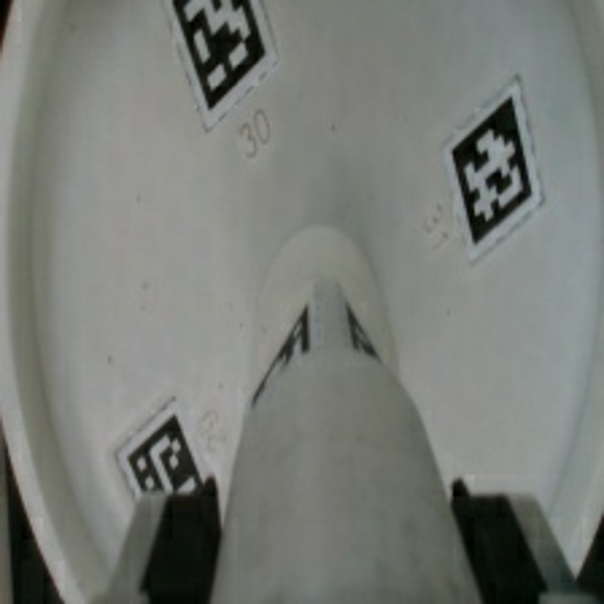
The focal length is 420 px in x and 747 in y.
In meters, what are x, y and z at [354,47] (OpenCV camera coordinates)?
(0.015, -0.042, 0.129)

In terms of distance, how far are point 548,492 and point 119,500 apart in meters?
0.16

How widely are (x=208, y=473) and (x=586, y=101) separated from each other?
0.468 ft

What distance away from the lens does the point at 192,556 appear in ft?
0.25

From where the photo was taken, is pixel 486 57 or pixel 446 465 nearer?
pixel 486 57

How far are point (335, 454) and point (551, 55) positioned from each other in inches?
4.33

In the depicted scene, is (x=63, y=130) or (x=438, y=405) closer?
(x=63, y=130)

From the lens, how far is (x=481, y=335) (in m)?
0.15

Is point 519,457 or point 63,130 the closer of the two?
point 63,130

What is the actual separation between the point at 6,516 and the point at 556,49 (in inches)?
8.18

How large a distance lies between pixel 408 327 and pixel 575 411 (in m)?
0.06

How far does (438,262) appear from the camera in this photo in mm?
142

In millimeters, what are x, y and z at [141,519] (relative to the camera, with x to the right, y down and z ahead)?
(-31, 23, 80)

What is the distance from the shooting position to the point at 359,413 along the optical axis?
72mm

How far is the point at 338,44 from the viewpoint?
0.422 feet

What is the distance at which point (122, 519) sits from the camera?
0.16m

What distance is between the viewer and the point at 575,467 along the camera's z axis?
0.15m

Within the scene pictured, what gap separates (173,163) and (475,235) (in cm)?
9.8

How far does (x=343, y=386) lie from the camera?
0.08 metres

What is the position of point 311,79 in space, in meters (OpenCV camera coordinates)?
(0.002, -0.037, 0.130)

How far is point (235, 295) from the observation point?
0.14 metres
